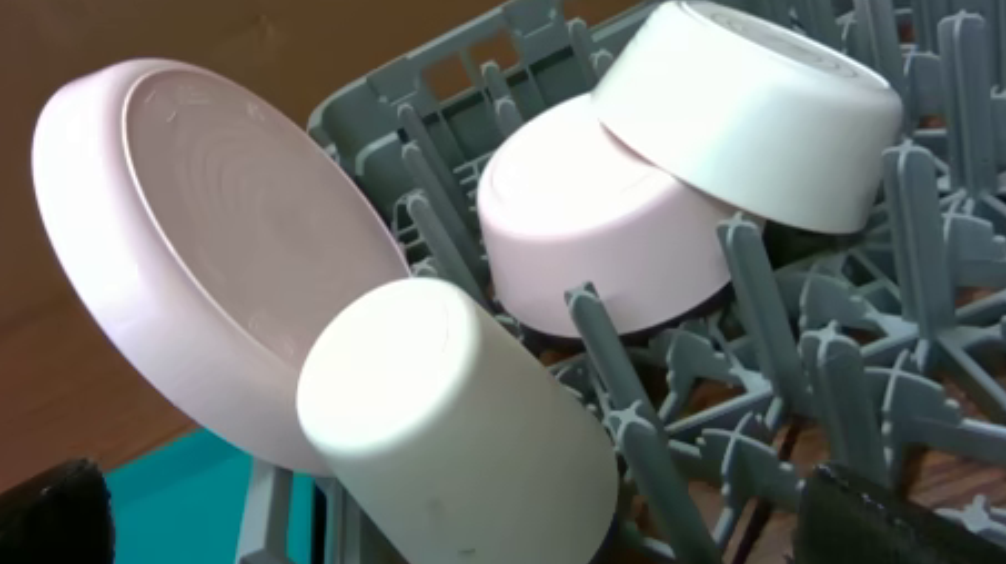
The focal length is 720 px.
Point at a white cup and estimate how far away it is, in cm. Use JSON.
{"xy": [465, 447], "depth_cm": 17.9}
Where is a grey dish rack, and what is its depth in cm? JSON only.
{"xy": [924, 338], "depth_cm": 24.7}
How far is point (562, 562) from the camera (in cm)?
20.4
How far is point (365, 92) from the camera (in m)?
0.458
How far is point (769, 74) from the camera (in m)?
0.241
